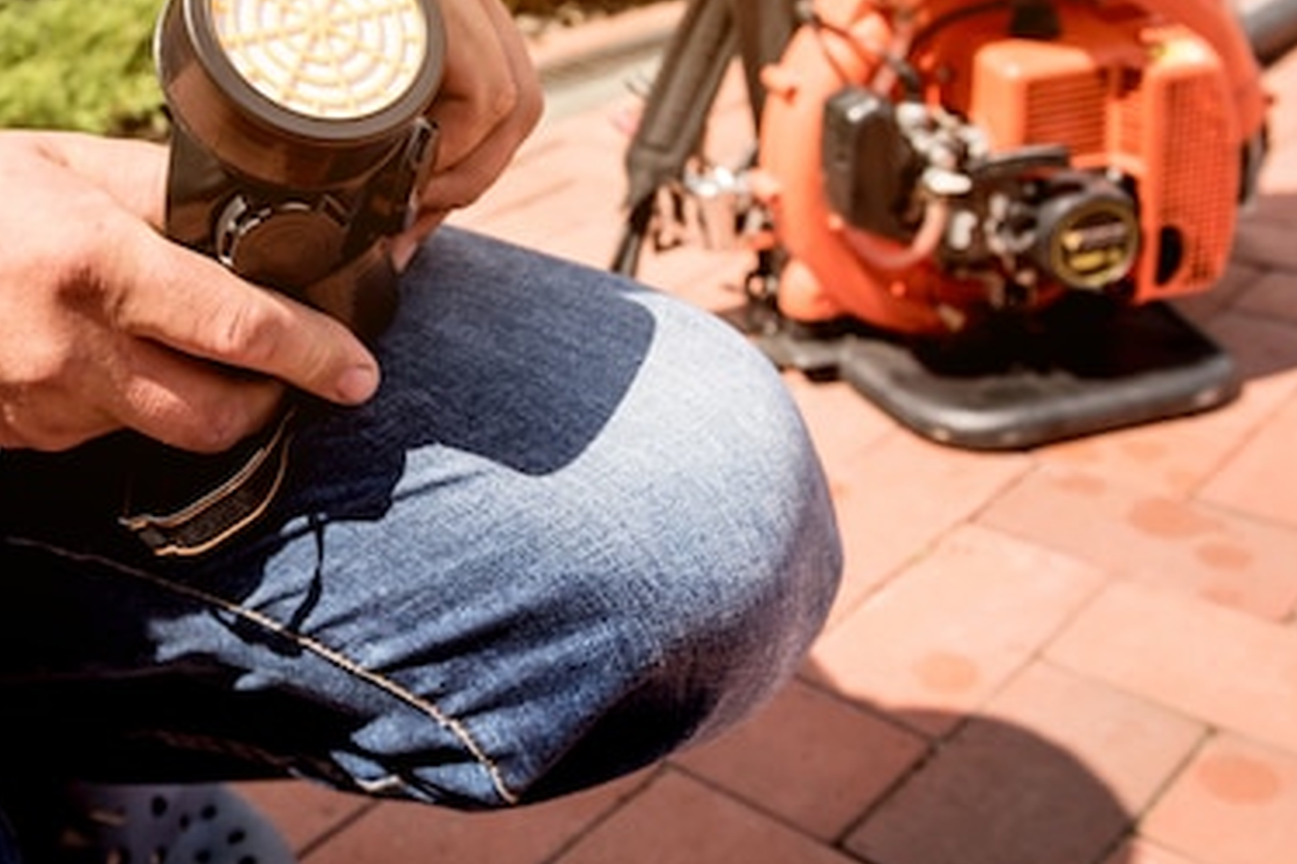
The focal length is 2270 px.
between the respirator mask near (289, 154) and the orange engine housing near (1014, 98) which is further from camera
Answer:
I'd go with the orange engine housing.
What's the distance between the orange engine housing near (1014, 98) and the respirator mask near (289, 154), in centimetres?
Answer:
Straight line: 65.6 centimetres.
